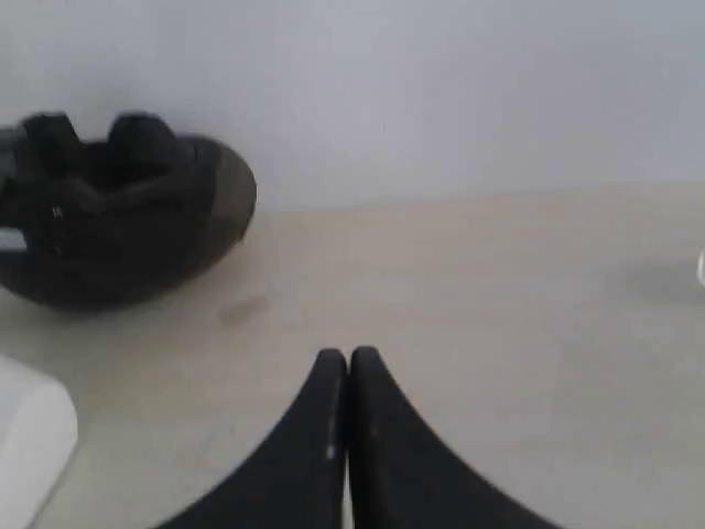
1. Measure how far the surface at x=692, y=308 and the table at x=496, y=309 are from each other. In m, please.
My estimate is 0.154 m.
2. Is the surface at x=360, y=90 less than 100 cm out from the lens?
yes
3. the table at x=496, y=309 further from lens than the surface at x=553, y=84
no
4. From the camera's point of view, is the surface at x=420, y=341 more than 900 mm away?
no
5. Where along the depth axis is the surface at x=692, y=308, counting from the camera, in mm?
Roughly 446 mm from the viewpoint.
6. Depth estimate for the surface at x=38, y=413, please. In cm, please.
The camera is 35.5 cm from the surface at x=38, y=413.
